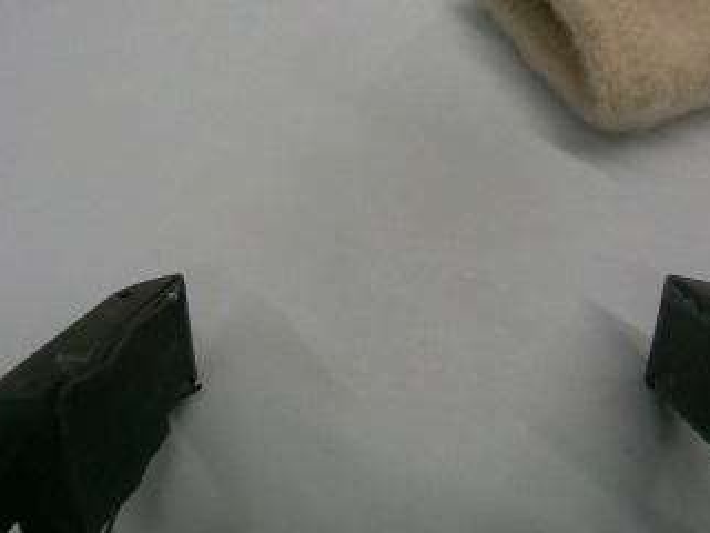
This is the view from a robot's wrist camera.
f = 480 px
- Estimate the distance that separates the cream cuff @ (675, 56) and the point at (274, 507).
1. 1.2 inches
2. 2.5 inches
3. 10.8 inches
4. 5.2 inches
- 4.
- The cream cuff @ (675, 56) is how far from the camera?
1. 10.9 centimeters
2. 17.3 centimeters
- 1.
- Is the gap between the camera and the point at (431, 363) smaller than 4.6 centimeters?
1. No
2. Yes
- 1.
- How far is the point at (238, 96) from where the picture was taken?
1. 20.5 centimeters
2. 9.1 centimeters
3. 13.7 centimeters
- 3.
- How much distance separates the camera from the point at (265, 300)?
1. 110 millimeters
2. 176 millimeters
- 1.
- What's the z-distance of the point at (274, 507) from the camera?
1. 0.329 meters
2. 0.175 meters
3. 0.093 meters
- 3.
